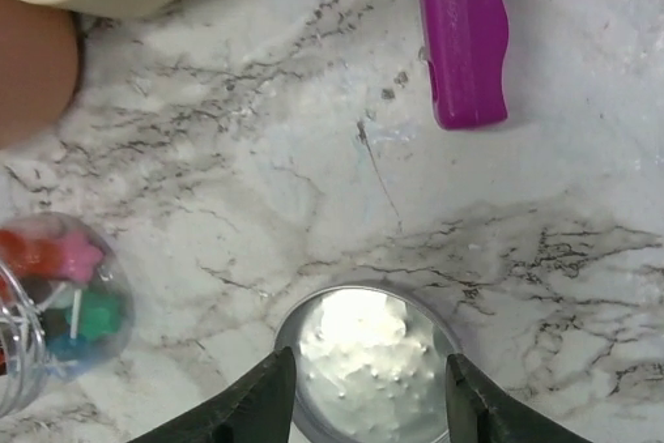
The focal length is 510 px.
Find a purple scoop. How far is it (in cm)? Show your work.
Pixel: (464, 15)
Endpoints: (428, 57), (506, 49)
Span in pixels = √((506 - 428)² + (57 - 49)²) = 78 px
Actual span ≈ 2.3 cm
Distance from the camera = focal length × actual span / span in pixels = 510 × 2.3 / 78 = 15.0 cm
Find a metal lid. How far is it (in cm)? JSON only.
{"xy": [371, 349], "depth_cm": 21.7}
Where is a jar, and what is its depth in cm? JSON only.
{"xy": [51, 309], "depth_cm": 22.1}
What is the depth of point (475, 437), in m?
0.094
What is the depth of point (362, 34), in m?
0.178
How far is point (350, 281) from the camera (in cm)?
21.0
